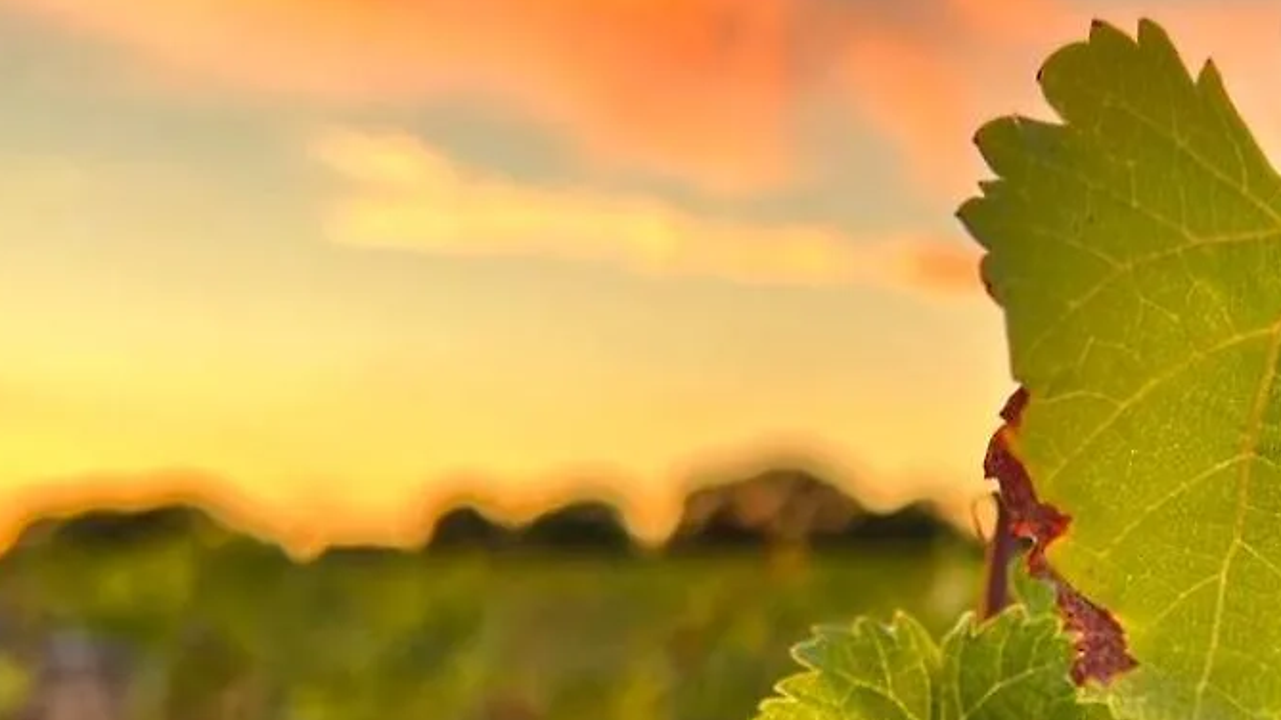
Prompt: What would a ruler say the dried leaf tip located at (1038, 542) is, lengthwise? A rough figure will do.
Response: ~5 cm.

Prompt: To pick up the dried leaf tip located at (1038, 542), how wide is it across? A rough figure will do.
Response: ~1 cm.

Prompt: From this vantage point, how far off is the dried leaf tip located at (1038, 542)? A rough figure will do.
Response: ~57 cm.

